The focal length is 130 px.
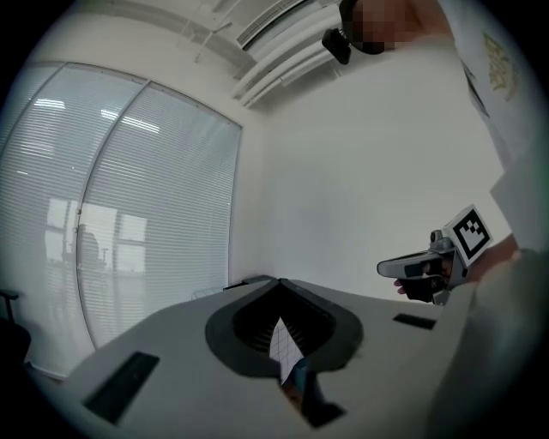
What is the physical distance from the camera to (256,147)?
4.363 feet

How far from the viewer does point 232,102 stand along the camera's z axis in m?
1.12

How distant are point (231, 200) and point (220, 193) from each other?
0.11 metres

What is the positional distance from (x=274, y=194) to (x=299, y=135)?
0.60 m

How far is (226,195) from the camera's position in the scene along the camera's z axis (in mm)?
1046

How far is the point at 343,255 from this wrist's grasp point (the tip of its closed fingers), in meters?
0.74

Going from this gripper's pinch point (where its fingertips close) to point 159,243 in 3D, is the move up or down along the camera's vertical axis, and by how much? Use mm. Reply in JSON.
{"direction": "down", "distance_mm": 100}

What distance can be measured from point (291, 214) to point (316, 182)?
0.31 m

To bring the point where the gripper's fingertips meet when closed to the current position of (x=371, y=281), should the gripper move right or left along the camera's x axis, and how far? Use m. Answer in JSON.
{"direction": "right", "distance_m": 0.522}

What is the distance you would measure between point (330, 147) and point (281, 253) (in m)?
0.91

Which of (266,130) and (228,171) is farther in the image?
(266,130)

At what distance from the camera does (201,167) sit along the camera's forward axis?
88.7 cm

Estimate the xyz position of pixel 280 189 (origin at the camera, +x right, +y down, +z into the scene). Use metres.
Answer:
(0.046, -0.259, 1.115)

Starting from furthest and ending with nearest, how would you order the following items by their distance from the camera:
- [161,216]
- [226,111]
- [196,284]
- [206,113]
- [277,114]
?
[277,114] > [226,111] > [206,113] > [196,284] > [161,216]

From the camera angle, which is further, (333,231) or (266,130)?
(266,130)

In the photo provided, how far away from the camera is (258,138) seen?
53.90 inches

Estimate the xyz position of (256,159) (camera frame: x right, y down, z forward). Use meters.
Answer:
(-0.202, -0.633, 1.317)

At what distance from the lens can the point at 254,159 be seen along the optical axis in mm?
1291

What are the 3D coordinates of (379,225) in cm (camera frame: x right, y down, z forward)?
(57.4, 4.1, 60.4)

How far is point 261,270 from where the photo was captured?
111.8 centimetres

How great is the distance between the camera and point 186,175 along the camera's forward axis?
2.629 feet

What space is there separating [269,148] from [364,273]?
139.4 centimetres

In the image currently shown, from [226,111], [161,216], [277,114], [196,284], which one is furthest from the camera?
[277,114]

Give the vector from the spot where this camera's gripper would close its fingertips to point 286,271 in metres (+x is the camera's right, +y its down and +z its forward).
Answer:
(0.078, 0.352, 0.836)

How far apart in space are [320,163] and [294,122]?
0.63m

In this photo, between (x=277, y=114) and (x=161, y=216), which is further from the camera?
(x=277, y=114)

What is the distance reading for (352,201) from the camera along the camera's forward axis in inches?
28.49
